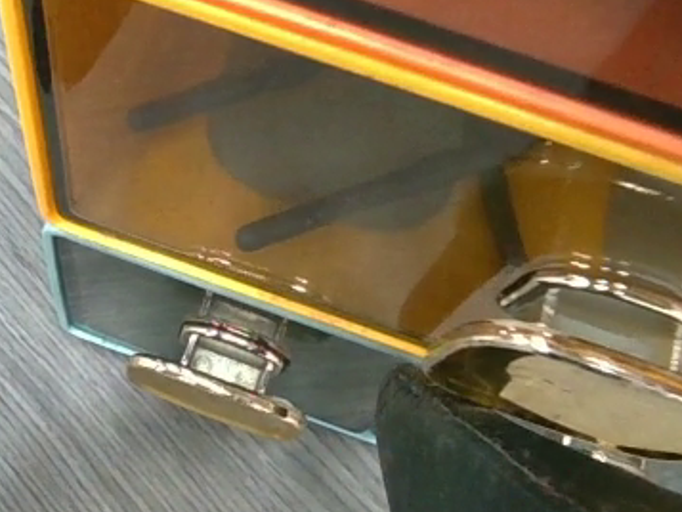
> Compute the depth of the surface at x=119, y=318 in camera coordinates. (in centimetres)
18.0 centimetres
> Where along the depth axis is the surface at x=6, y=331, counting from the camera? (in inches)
8.0 inches
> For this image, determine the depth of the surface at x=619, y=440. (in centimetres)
11.8 centimetres
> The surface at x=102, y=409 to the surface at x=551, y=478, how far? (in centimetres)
13.7 centimetres
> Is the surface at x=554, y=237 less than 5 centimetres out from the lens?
Nope
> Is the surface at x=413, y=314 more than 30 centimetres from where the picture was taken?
Nope
